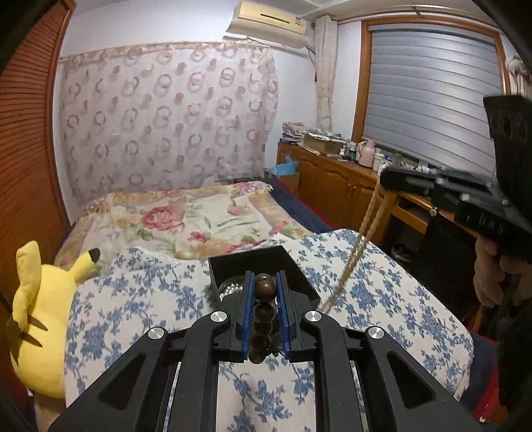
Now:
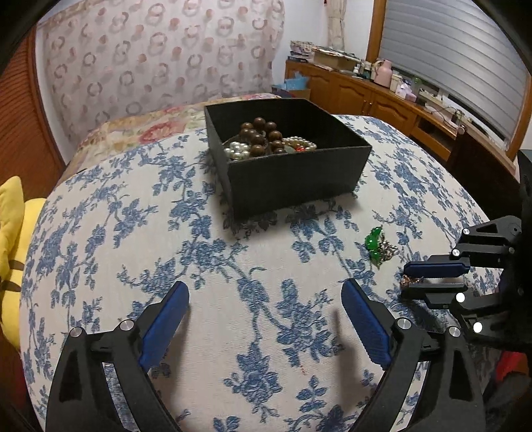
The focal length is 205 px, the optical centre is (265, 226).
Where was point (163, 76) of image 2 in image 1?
[165, 151]
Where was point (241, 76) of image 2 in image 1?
[236, 159]
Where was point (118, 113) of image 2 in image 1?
[121, 180]
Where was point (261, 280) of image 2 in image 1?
[247, 380]
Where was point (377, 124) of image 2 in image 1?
[347, 238]
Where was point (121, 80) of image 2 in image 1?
[127, 148]
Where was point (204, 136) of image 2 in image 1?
[207, 269]
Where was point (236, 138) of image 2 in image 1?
[230, 281]
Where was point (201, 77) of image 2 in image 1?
[199, 157]
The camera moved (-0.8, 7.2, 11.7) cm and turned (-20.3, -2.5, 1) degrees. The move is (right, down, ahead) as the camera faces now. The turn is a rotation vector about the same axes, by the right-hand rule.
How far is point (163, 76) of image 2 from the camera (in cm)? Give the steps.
Match in image 1: (165, 151)
Lens distortion: too large to triangulate
Estimated depth ~ 129.6 cm
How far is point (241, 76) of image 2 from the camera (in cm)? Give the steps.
Match in image 1: (236, 159)
Lens distortion: too large to triangulate
Estimated depth ~ 163.5 cm
